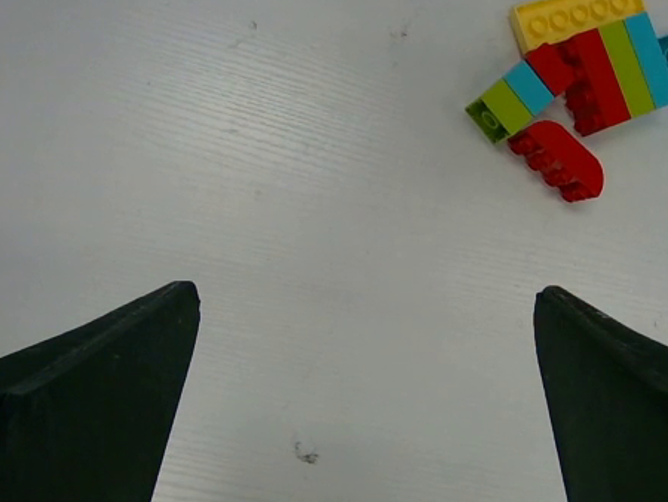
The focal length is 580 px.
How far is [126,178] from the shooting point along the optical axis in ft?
1.152

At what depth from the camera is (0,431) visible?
0.079 metres

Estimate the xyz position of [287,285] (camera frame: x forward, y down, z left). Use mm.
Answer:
(358, 21, 28)

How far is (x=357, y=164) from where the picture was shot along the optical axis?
1.197 ft

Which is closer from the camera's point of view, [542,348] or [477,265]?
[542,348]

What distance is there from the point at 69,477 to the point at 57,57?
0.318m

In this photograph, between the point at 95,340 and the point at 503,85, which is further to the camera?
the point at 503,85

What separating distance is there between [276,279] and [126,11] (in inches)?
7.30

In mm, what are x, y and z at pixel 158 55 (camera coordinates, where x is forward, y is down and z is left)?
(355, -118, 106)

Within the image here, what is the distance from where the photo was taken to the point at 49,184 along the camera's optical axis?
347 millimetres

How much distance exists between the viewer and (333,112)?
36.4cm

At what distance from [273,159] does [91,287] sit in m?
0.129

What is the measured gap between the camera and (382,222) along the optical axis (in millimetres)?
365

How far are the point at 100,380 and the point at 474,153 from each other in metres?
0.312

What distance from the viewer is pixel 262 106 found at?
0.360 meters

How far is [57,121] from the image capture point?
34.8 centimetres

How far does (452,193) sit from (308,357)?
137 millimetres

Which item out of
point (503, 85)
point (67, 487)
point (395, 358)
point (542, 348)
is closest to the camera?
point (67, 487)

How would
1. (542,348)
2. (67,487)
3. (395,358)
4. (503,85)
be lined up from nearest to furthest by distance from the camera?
(67,487) → (542,348) → (503,85) → (395,358)

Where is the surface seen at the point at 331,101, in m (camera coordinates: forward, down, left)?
(0.364, -0.094, 0.001)

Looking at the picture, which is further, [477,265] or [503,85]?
[477,265]

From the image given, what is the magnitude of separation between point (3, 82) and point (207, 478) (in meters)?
0.259

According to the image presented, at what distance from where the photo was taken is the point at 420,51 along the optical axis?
371mm
